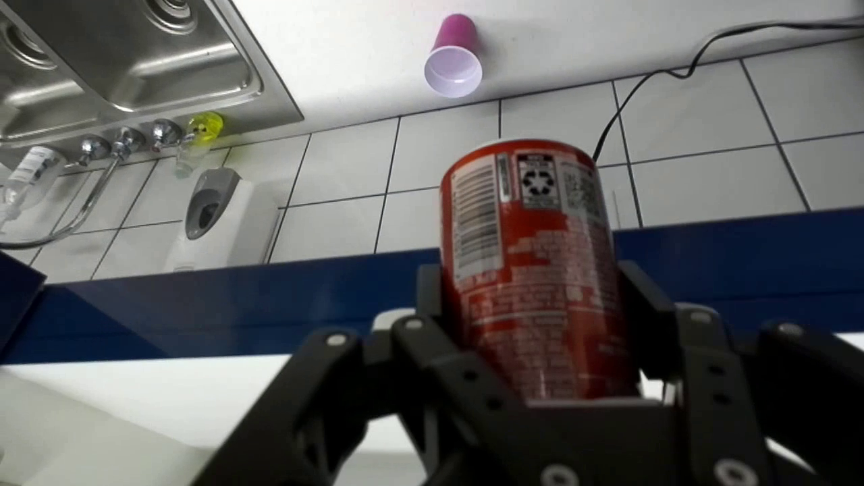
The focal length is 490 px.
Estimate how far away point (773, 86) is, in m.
0.78
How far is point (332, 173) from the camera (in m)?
0.96
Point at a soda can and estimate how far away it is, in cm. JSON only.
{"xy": [540, 291], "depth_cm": 13.1}
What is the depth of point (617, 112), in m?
0.84
